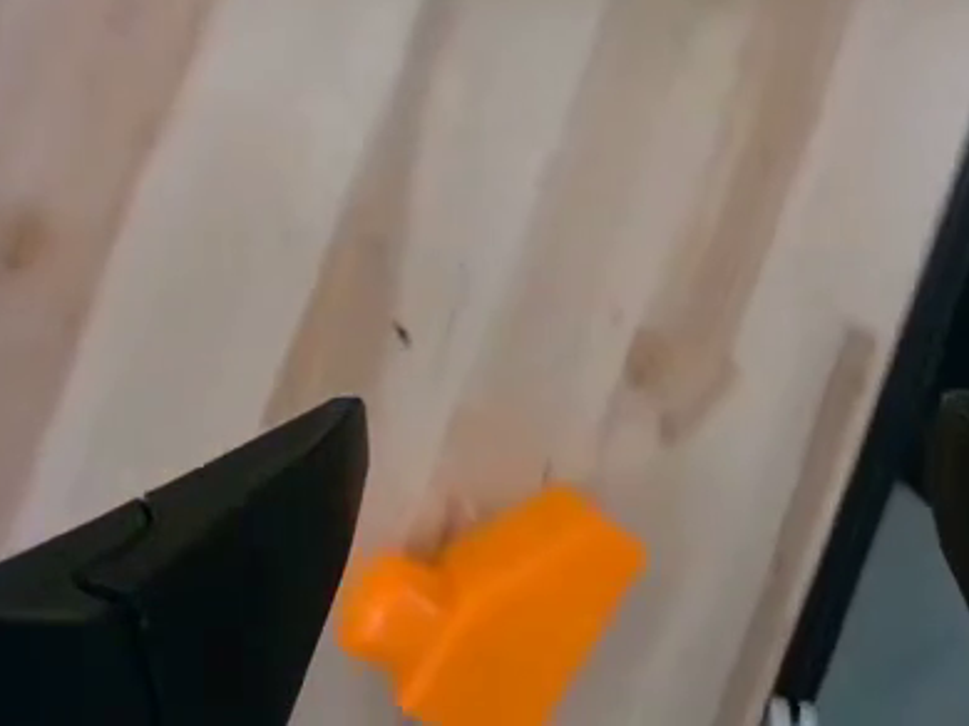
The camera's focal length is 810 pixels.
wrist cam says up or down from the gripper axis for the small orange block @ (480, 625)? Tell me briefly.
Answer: Down in the wrist-cam view.
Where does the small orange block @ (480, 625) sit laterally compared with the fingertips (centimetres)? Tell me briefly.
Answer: Close to 3.2cm to the left.
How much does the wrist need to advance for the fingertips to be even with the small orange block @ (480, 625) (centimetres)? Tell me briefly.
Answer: 6.2cm from the fingertips.
